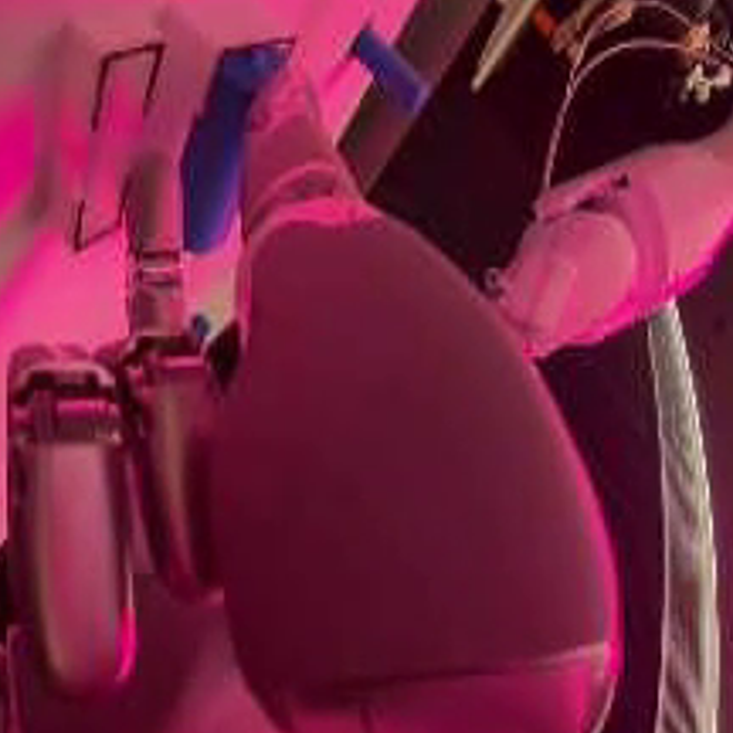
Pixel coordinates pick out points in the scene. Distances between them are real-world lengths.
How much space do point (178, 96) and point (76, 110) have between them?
0.028 meters

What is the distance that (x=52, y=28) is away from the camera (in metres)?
0.068

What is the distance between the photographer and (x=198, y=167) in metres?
0.121

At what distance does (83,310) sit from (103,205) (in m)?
0.068

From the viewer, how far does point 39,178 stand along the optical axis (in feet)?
0.301

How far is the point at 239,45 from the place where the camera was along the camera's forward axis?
102 millimetres

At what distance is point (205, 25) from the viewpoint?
3.80 inches

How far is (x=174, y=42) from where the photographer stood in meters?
0.089

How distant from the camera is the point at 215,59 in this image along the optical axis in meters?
0.100

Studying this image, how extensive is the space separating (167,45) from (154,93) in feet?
0.035

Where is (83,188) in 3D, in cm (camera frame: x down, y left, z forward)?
(-3.5, 6.9, 9.4)

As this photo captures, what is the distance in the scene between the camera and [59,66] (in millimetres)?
76

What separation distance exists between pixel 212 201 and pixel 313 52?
93mm

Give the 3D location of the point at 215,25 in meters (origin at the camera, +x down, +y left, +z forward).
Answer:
(-0.071, 0.036, 0.100)

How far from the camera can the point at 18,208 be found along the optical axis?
91 mm

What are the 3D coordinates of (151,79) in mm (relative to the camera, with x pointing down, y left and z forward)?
(-54, 48, 89)

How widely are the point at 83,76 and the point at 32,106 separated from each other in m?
0.015

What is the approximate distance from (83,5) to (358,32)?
16.6cm
